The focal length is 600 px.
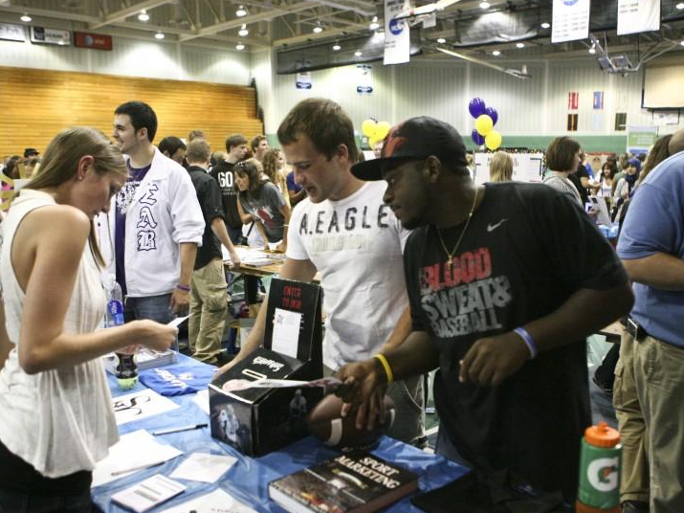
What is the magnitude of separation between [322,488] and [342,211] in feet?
2.96

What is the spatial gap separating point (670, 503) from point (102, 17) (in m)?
17.1

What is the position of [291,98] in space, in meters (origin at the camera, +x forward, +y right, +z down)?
(20.50, -1.69, -5.29)

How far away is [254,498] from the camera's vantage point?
1.41 m

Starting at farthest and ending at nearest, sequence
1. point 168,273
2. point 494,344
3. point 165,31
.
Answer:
point 165,31
point 168,273
point 494,344

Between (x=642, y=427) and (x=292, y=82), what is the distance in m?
19.1

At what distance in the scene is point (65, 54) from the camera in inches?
655

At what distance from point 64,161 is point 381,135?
9.31 m

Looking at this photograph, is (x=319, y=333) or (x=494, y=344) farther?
(x=319, y=333)

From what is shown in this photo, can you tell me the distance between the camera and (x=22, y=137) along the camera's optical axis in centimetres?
1627

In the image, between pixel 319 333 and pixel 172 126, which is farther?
pixel 172 126

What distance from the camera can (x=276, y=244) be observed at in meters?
6.03

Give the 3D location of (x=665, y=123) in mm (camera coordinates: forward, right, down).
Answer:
(19869, 10620, -4341)

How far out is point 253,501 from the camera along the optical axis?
139 cm

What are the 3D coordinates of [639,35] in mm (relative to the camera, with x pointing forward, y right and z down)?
(17510, 8559, -6329)

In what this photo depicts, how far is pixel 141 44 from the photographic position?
18029mm

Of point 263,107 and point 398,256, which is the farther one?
point 263,107

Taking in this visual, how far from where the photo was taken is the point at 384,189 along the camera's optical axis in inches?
76.3

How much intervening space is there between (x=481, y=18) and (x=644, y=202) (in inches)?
554

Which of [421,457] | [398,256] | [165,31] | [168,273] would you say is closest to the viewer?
[421,457]

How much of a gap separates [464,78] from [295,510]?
2217cm

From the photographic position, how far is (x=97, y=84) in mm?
17193

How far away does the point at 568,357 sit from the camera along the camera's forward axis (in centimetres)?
142
